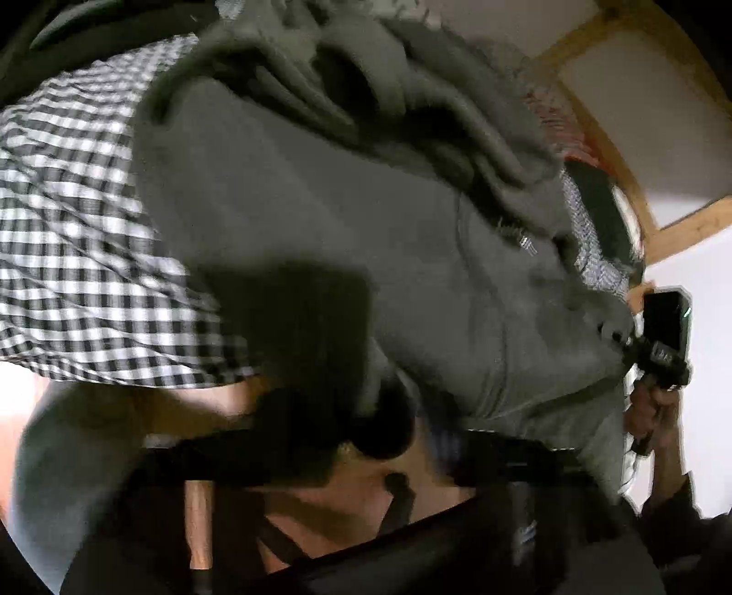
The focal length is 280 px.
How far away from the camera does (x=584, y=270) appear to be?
0.392 m

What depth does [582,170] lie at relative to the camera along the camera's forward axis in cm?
55.6
